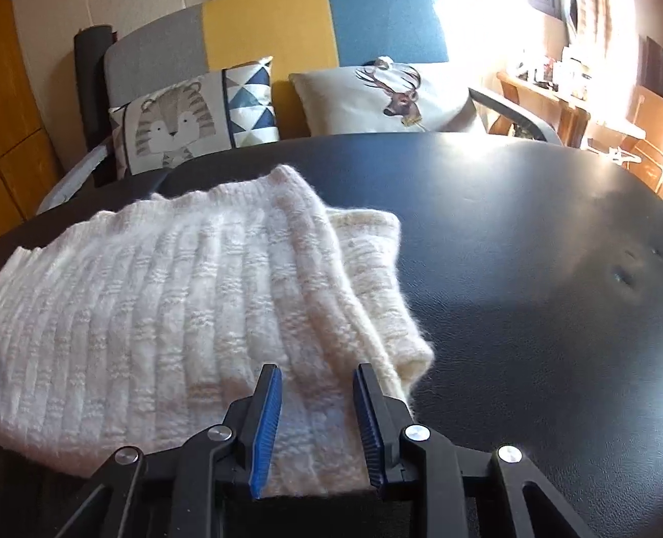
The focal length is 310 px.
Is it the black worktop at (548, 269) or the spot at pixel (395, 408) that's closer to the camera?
spot at pixel (395, 408)
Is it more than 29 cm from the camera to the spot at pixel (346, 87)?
Yes.
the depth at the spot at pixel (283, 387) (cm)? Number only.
12.9
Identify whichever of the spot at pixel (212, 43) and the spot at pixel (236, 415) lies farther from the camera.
spot at pixel (212, 43)
